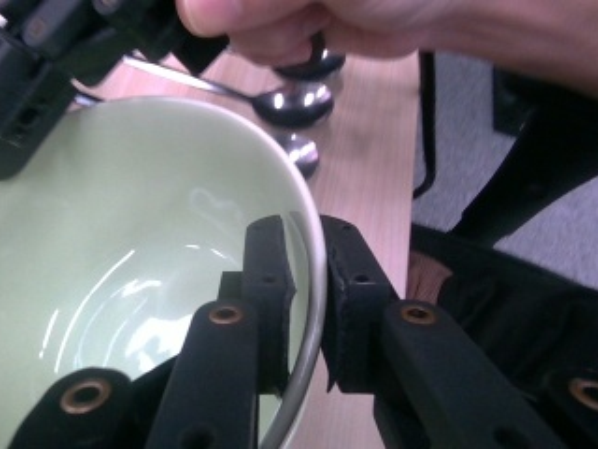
Input: What's the distance from my viewpoint to point (x=391, y=124)? (in inches)
Output: 11.1 inches
Input: Checking: how far is point (x=21, y=199) from my camera right now? (in inches)
Output: 4.8 inches
Input: Is point (x=398, y=281) less than 19 inches out from the lens? Yes or no?
Output: Yes
Input: What's the distance between point (x=565, y=128) and point (x=591, y=238)? (in inches)
Output: 38.3 inches
